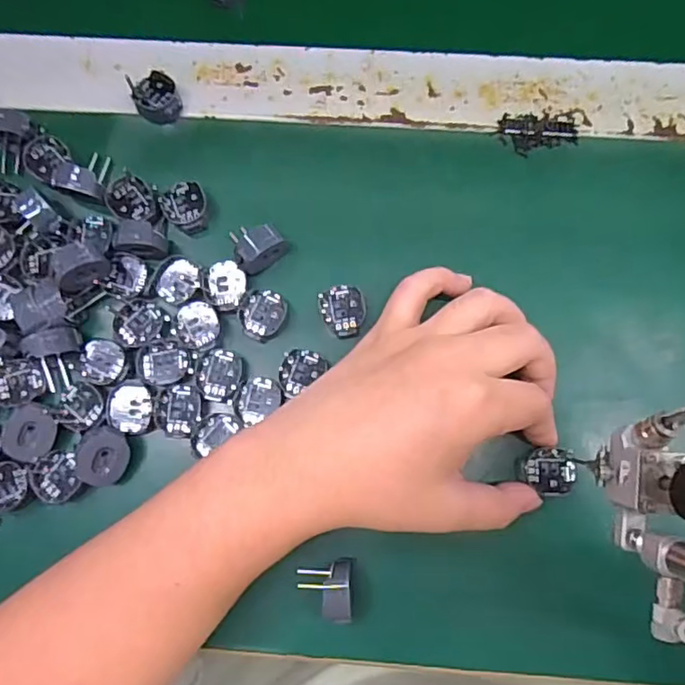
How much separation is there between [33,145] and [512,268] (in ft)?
0.942

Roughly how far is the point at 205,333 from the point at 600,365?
0.742ft

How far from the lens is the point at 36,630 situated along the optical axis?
258mm

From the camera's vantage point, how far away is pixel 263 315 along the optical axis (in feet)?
1.079

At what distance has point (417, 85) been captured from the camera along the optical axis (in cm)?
35.2

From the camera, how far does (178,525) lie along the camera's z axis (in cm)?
25.7

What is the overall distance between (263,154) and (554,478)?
243 mm

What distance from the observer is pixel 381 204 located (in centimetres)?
34.8

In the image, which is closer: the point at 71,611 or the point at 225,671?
the point at 71,611

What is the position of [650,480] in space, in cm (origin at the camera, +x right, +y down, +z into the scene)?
(12.1, 5.4, 23.2)

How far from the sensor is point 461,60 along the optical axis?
13.91 inches

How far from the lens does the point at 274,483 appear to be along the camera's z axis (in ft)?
0.837

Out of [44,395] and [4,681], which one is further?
[44,395]

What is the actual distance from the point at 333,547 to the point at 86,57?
0.324 metres

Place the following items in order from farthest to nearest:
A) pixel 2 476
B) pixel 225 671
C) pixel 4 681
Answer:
pixel 225 671
pixel 2 476
pixel 4 681

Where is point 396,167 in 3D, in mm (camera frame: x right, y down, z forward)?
(32, -103, 348)

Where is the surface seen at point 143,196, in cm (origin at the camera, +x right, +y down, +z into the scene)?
(-11.3, -8.3, 33.5)

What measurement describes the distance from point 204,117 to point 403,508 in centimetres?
25.2

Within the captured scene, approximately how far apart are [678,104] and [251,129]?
25.0cm

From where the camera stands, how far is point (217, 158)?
34.6 cm

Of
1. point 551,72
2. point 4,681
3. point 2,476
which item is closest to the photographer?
point 4,681

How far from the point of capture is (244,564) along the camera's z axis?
0.835ft

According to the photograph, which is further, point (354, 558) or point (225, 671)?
point (225, 671)
